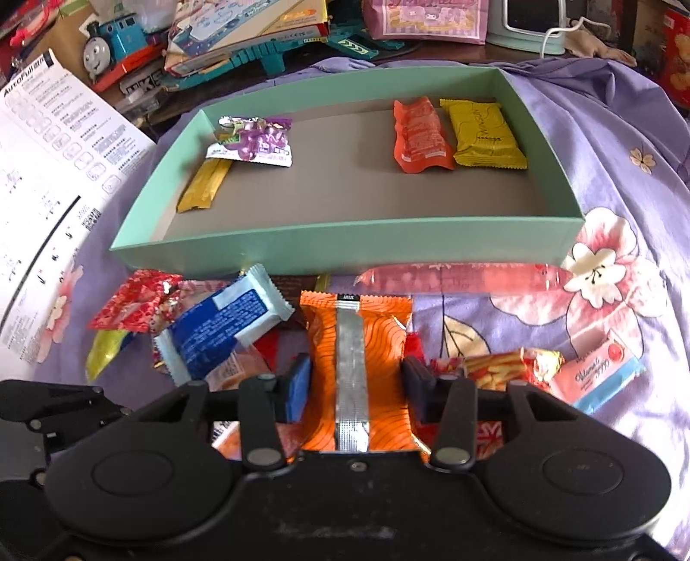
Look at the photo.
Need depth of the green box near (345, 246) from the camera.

208 millimeters

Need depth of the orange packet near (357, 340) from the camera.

134 millimeters

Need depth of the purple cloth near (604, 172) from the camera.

252 millimeters

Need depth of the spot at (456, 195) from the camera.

260 millimeters

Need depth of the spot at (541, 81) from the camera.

361 millimeters

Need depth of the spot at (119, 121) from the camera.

496 millimeters

